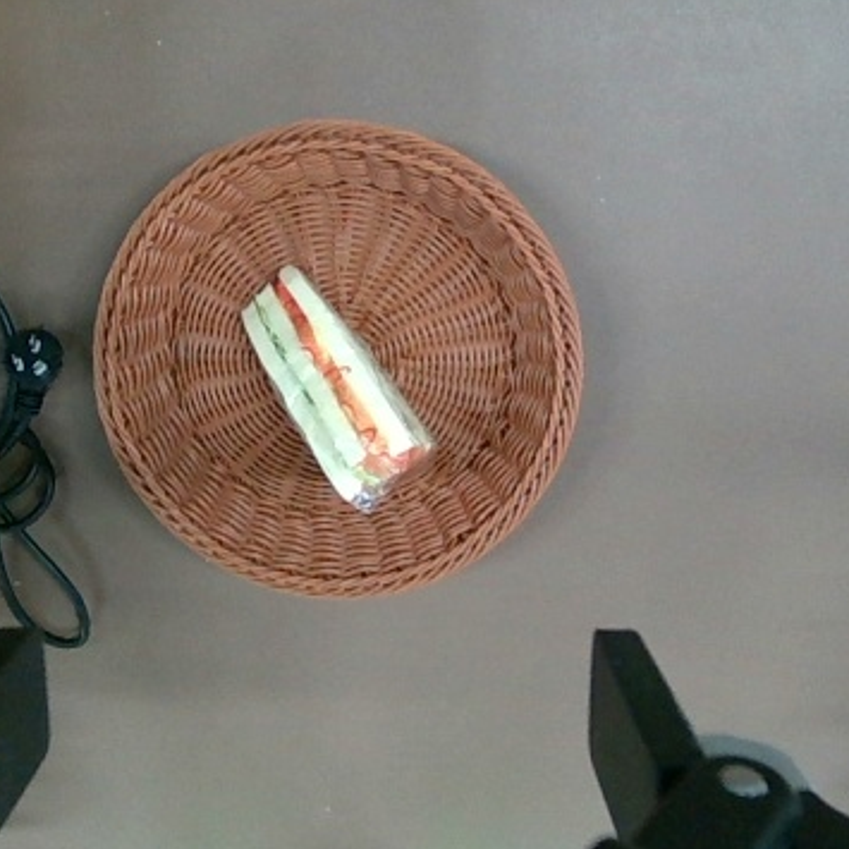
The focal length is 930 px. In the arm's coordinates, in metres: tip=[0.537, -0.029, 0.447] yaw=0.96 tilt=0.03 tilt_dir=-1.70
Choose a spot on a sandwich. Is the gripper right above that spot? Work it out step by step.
Sandwich: at (336, 391)
Going straight down, the gripper lands at: (388, 309)
Offset right in the picture ≈ -0.028 m
Offset up in the picture ≈ -0.035 m
Picture right, in the arm's axes = (cos(yaw), sin(yaw)) = (cos(0.96), sin(0.96)) = (0.574, 0.819)
Picture up, in the arm's axes = (-sin(yaw), cos(yaw)) = (-0.819, 0.574)
Move = offset right × picture right + offset up × picture up = -0.028 × (0.574, 0.819) + (-0.035) × (-0.819, 0.574) = (0.013, -0.043) m
Target = tip + move = (0.537, -0.029) + (0.013, -0.043) = (0.550, -0.072) m
Length of the move = √(0.013² + (-0.043)²) = 0.045 m
Lined up (within 0.02 m)? 0.045 ≥ 0.02, so no
